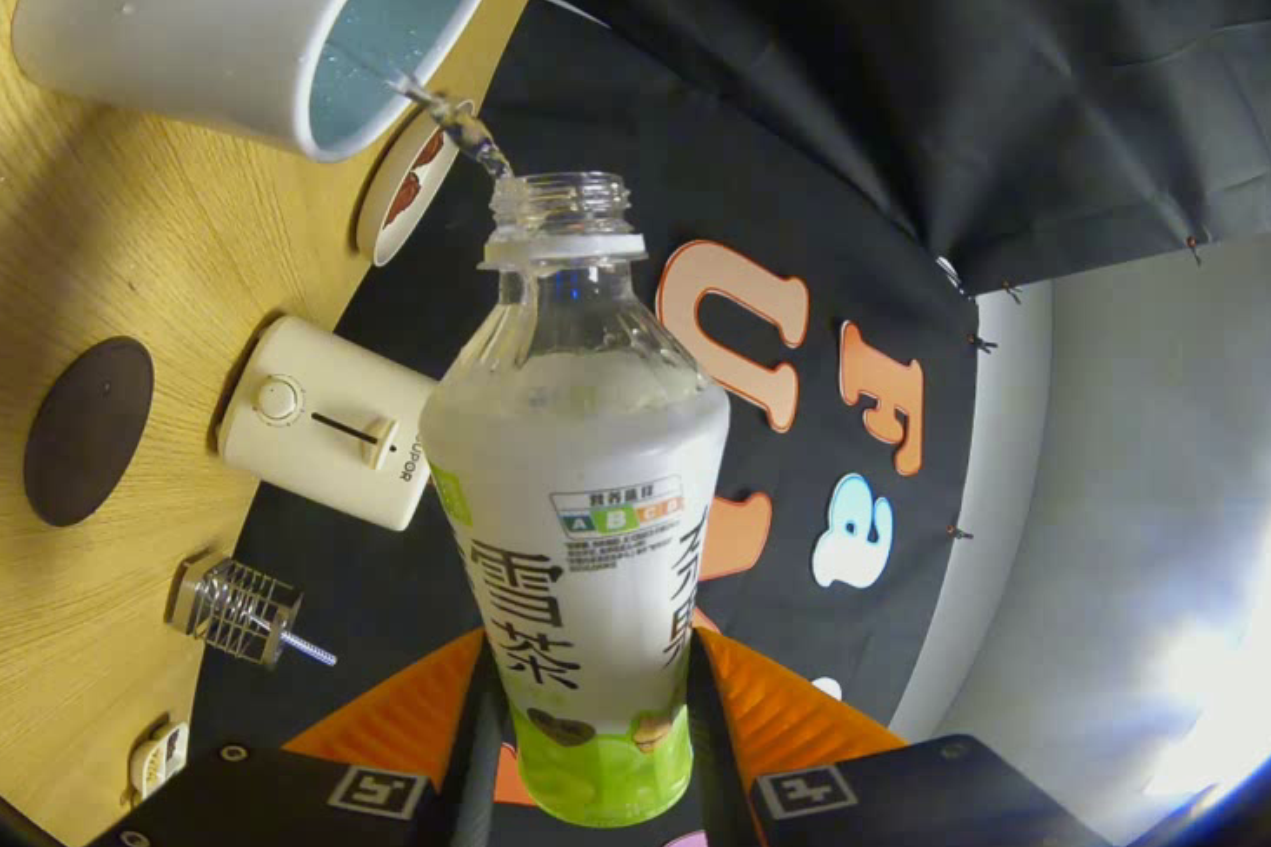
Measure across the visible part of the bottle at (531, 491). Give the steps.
Actual span ≈ 4.5 cm
Endpoints: (433, 481), (706, 511)
Span in the image = sqrt((706 - 433)^2 + (511 - 481)^2) = 275 px
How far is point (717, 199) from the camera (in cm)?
83.0
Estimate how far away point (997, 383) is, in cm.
123.8
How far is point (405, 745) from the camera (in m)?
0.083
